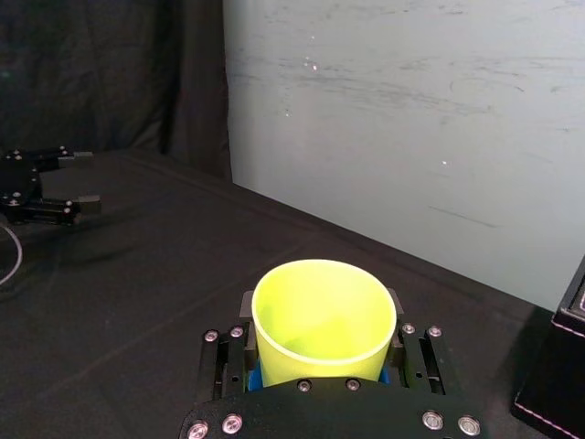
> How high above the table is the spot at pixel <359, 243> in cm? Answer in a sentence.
Relative to the table, the height of the spot at pixel <359, 243> is 0.0 centimetres.
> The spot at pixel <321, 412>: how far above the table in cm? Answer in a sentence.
Measured up from the table, the spot at pixel <321, 412> is at 13.9 centimetres.
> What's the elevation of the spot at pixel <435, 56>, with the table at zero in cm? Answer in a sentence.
Relative to the table, the height of the spot at pixel <435, 56> is 21.3 centimetres.
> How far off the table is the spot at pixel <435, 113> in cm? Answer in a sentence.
Relative to the table, the height of the spot at pixel <435, 113> is 12.4 centimetres.
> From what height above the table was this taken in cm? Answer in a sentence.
The camera is 23.0 centimetres above the table.
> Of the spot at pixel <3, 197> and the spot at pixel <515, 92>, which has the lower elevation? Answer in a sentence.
Of the spot at pixel <3, 197> and the spot at pixel <515, 92>, the spot at pixel <3, 197> is lower.
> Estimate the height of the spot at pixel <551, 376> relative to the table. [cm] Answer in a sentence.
The spot at pixel <551, 376> is 4.8 centimetres above the table.
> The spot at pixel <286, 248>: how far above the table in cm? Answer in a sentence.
The spot at pixel <286, 248> is 0.0 centimetres above the table.
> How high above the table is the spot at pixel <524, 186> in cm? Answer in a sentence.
Relative to the table, the height of the spot at pixel <524, 186> is 3.6 centimetres.
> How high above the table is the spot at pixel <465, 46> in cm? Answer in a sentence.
Relative to the table, the height of the spot at pixel <465, 46> is 22.8 centimetres.
